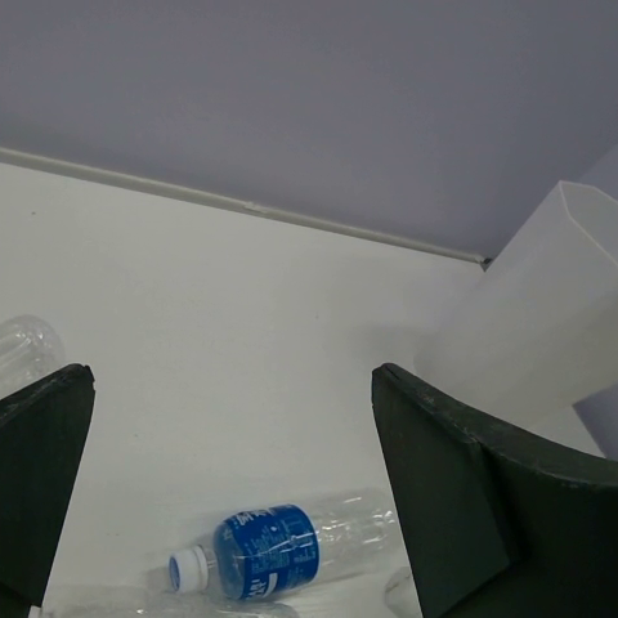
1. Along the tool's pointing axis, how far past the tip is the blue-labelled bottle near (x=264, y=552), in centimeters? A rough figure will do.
Roughly 2 centimeters ahead of the tips.
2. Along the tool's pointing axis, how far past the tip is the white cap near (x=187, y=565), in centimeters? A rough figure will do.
Roughly 1 centimeter ahead of the tips.
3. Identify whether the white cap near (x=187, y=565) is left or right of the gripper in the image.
Left, that's it.
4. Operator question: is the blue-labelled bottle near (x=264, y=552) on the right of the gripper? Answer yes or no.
yes
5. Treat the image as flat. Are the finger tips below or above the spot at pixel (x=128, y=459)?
The finger tips appear above the spot at pixel (x=128, y=459) in the image.
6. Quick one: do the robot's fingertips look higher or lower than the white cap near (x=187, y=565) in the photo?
In the photo, the robot's fingertips appear higher than the white cap near (x=187, y=565).
